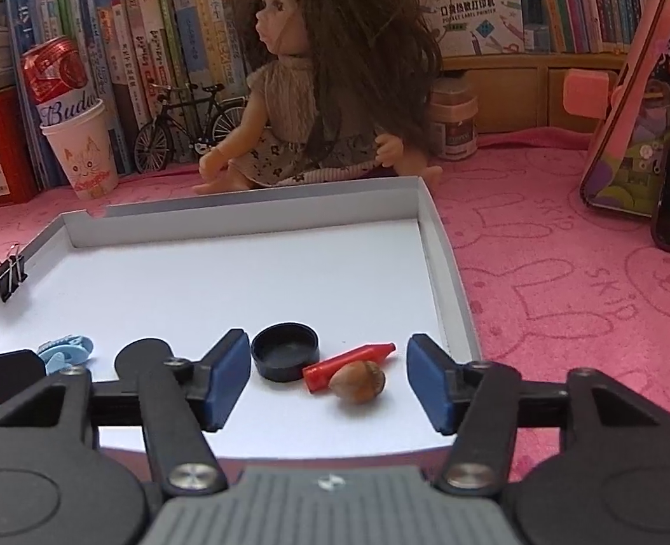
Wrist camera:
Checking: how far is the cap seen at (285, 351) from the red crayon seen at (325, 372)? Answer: 2.7cm
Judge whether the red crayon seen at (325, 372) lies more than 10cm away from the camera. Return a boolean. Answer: True
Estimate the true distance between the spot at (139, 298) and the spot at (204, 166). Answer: 14.3cm
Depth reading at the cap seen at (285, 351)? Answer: 23.2cm
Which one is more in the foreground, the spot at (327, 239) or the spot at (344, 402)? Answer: The spot at (344, 402)
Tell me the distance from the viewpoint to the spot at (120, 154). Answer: 52.1cm
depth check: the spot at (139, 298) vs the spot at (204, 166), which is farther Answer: The spot at (204, 166)
